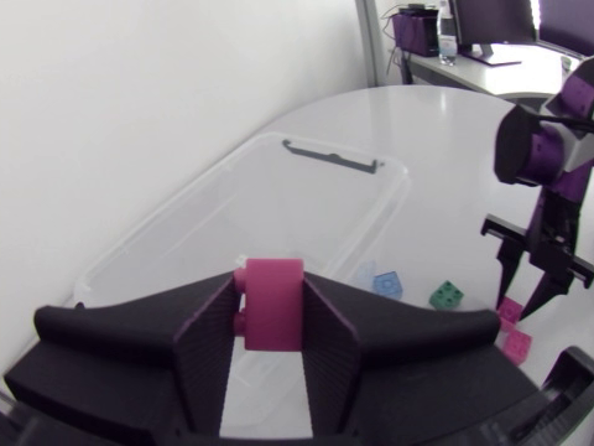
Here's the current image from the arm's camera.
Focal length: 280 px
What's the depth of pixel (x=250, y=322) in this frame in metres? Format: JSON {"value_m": 0.087}
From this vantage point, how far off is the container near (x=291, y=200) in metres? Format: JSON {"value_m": 0.367}
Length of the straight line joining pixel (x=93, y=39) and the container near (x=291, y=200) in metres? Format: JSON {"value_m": 0.464}
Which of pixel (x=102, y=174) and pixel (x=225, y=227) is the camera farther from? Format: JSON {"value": "pixel (x=102, y=174)"}
